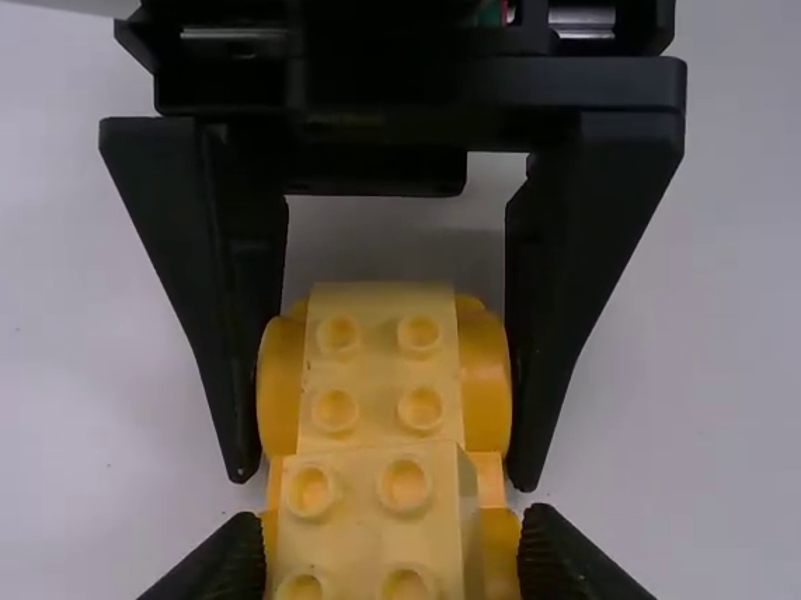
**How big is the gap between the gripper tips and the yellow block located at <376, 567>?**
around 7 millimetres

